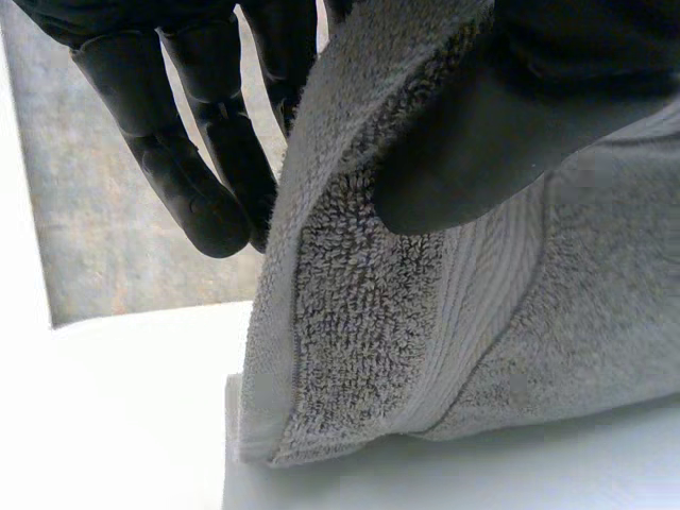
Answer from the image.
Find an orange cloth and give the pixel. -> Not visible.
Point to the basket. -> Basket not visible.
